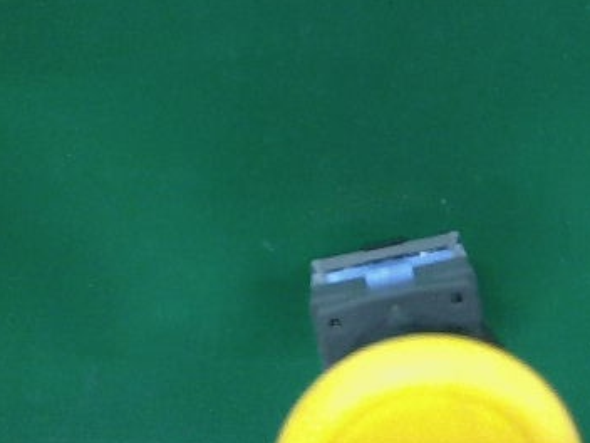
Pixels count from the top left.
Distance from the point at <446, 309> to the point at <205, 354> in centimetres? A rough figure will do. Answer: 5cm
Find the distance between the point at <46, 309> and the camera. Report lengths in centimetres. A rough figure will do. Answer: 17cm
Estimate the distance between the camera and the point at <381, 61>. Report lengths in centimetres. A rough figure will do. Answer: 16cm
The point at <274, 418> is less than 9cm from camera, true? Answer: no
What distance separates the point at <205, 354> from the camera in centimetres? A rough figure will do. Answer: 17cm
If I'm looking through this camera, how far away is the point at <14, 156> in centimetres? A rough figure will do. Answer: 16cm
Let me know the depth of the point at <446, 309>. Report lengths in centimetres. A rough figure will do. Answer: 15cm
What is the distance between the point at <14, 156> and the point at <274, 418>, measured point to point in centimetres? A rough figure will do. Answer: 8cm
